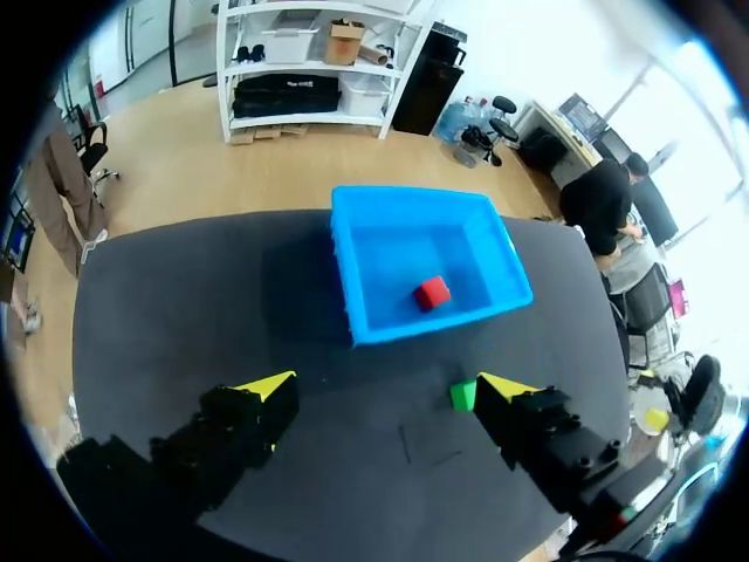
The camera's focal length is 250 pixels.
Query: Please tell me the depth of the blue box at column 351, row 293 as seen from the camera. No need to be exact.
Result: 8 inches.
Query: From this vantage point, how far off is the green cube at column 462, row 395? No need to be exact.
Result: 10 inches.
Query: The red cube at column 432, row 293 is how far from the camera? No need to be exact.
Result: 11 inches.
